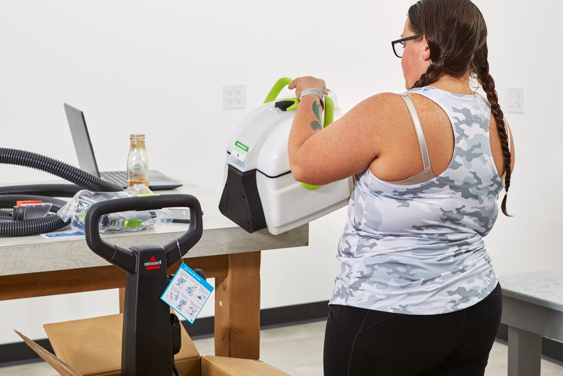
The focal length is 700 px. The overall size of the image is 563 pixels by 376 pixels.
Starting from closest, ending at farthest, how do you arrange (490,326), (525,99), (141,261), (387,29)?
(141,261) < (490,326) < (525,99) < (387,29)

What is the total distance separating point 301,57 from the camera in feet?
11.2

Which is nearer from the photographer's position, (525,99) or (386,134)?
(386,134)

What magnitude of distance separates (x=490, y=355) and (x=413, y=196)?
6.81 ft

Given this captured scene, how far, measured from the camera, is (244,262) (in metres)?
1.60

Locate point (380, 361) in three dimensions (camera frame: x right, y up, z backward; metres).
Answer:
(0.18, -0.32, -1.29)

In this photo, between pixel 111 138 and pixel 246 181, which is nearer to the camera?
pixel 246 181

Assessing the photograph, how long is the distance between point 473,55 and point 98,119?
6.85 ft

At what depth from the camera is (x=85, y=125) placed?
2003 millimetres

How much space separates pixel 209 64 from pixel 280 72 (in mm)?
363

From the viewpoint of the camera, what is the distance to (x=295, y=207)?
1445 millimetres

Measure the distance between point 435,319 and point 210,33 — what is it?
2.24 m

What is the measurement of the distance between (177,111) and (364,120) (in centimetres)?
208

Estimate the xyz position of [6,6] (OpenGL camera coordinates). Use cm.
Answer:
(-112, 74, -284)

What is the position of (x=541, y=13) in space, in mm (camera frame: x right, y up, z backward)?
(1096, 734, -2946)

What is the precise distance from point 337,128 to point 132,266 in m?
0.43

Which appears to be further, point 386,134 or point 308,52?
point 308,52

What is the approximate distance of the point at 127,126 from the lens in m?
3.11

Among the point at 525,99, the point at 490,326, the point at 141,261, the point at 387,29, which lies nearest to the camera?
the point at 141,261

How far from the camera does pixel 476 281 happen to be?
1327 millimetres

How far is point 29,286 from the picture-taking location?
4.67 feet

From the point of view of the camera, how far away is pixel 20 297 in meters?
1.43

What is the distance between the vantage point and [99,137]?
306 cm
